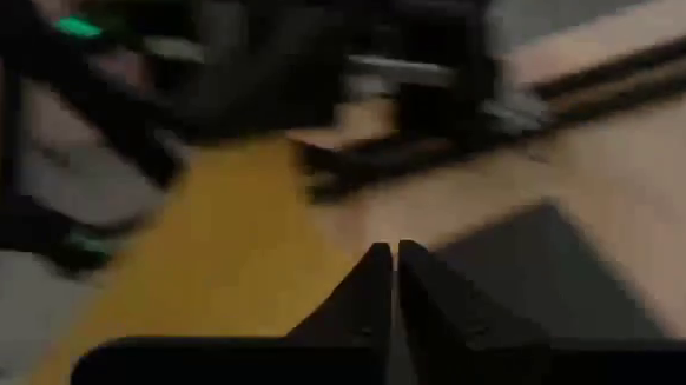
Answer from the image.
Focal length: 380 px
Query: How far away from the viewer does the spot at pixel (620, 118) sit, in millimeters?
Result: I'd estimate 433 mm.
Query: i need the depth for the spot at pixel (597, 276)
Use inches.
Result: Somewhere near 13.4 in.
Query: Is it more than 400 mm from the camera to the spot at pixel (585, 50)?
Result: Yes
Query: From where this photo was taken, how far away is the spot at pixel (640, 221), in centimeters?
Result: 36.1 cm from the camera.
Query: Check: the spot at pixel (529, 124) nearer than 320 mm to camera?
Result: No
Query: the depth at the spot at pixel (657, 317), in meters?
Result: Depth: 0.309 m.
